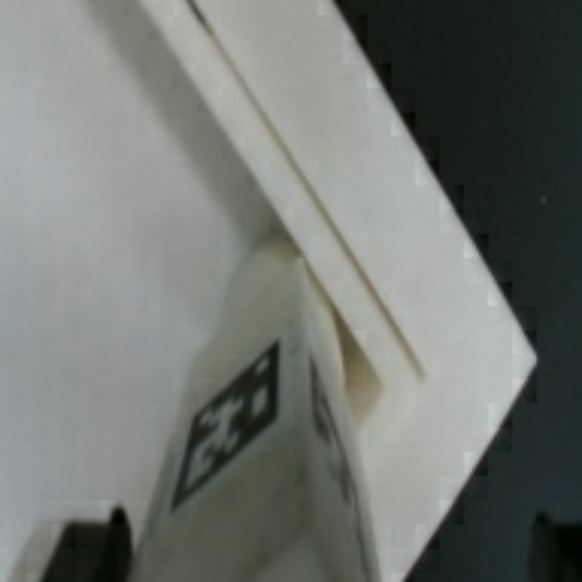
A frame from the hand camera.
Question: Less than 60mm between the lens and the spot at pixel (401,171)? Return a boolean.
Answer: false

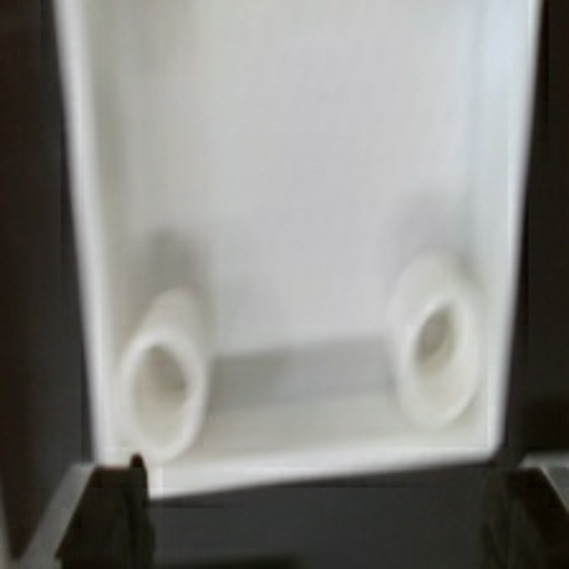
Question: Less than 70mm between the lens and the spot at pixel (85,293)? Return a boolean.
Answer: false

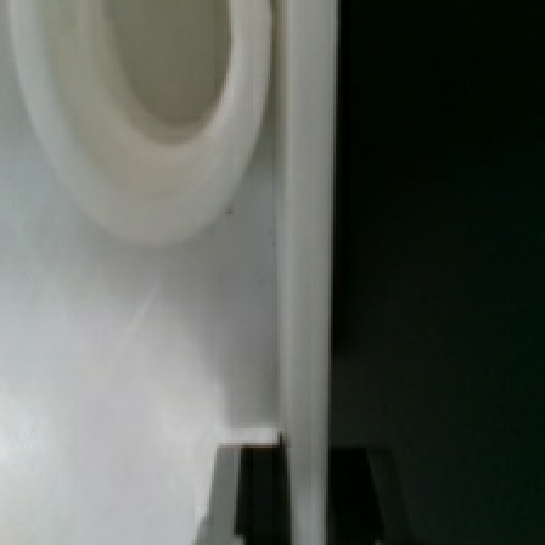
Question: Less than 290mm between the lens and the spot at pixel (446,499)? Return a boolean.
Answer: true

